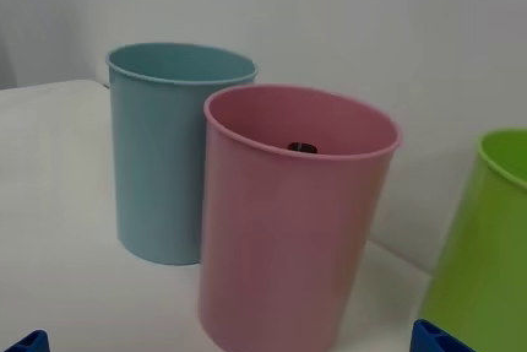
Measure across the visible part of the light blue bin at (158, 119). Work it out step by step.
Physical size: about 25.5 cm
Edge pixels: (126, 246), (187, 45)
Size in pixels = sqrt((187 - 126)^2 + (246 - 45)^2) = 210 px
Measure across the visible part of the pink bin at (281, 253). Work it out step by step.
Physical size: about 14.0 cm
Edge pixels: (204, 223), (368, 228)
Size in pixels = sqrt((368 - 204)^2 + (228 - 223)^2) = 164 px
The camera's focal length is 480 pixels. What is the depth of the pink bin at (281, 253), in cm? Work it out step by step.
Depth = focal length * physical size / size in pixels = 480 * 14.0 / 164 = 41.0 cm
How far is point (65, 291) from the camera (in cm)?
51.0
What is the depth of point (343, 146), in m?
0.470
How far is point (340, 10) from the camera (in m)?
0.589
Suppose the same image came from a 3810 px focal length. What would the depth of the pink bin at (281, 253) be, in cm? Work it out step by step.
Depth = focal length * physical size / size in pixels = 3810 * 14.0 / 164 = 325.2 cm
